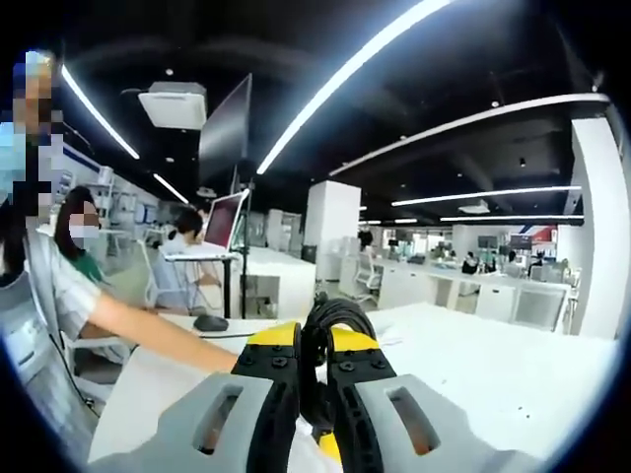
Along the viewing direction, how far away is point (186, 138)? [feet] 10.2 feet
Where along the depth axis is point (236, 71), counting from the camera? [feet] 5.9 feet
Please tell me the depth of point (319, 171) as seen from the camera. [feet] 15.8 feet
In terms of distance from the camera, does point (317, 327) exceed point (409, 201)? No
